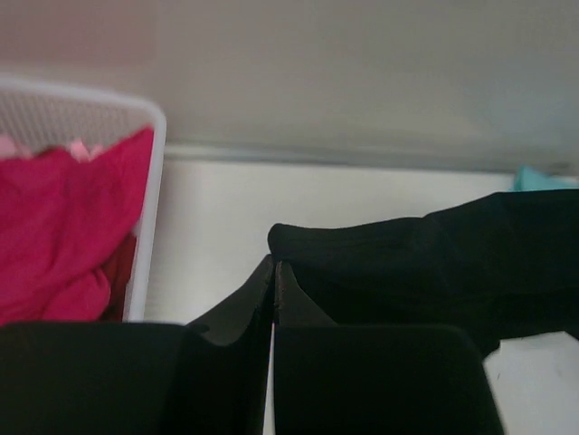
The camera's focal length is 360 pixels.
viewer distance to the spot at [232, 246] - 20 in
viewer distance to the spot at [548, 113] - 23 in
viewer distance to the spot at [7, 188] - 16 in
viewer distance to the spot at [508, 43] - 17 in
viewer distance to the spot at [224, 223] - 20 in
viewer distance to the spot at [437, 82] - 19 in
